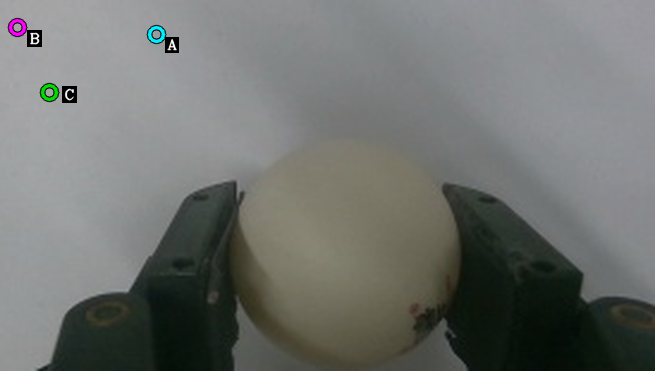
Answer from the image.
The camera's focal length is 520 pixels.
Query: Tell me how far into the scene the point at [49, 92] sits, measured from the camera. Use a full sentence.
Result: The range from the camera to the point at [49, 92] is 4.9 in.
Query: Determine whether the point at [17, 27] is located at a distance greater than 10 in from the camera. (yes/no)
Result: No.
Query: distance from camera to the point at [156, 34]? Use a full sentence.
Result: The image puts the point at [156, 34] at a depth of 5.1 in.
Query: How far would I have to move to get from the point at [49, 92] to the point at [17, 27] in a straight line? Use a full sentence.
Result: The straight-line distance between the point at [49, 92] and the point at [17, 27] is 0.7 in.
